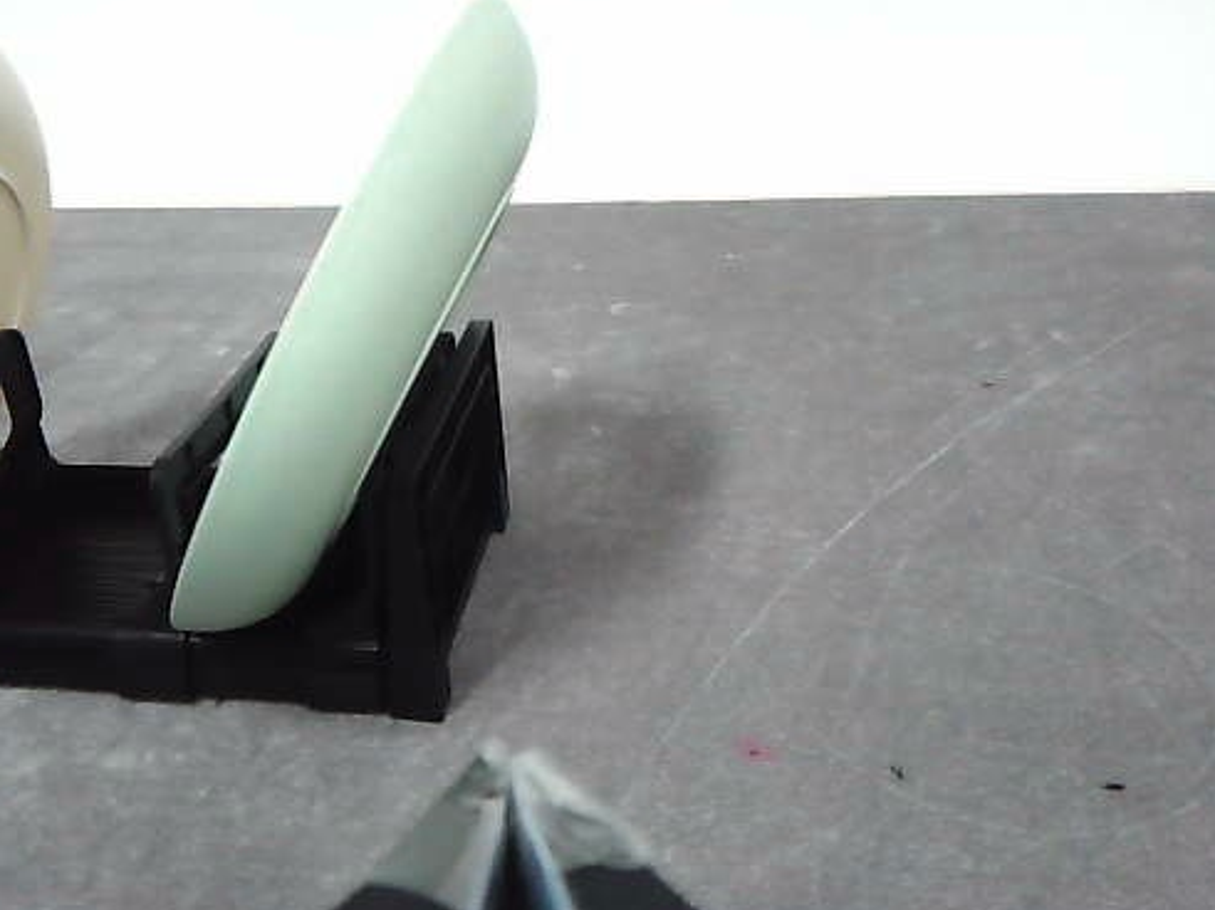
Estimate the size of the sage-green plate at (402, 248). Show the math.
Actual size ~ 17.2 cm
Edge pixels: (205, 630), (516, 25)
Size in pixels = sqrt((516 - 205)**2 + (630 - 25)**2) = 680 px
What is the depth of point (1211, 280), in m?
0.546
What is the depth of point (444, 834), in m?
0.106
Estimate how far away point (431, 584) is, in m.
0.312
